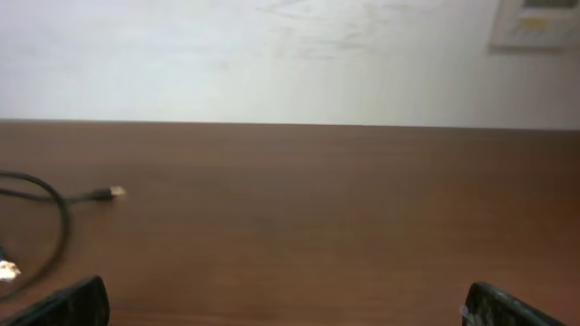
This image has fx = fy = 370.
Prompt: What's the straight distance from pixel (246, 60) over to pixel (30, 225)? I need it in mm.
Response: around 362 mm

Prompt: Pixel (157, 315) — depth? I need it in mm.
Response: around 284 mm

Prompt: Give the depth of pixel (246, 60) relative to the camera. I need it in mm.
Response: around 572 mm

Prompt: Which is closer: pixel (10, 28), pixel (127, 297)?
Response: pixel (127, 297)

